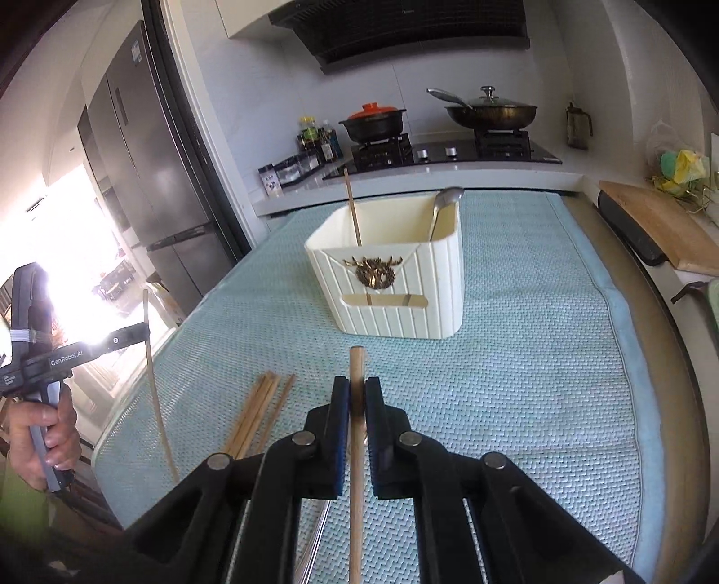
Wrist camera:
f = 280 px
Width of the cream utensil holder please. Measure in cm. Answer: 15.4 cm
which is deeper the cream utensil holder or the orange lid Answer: the orange lid
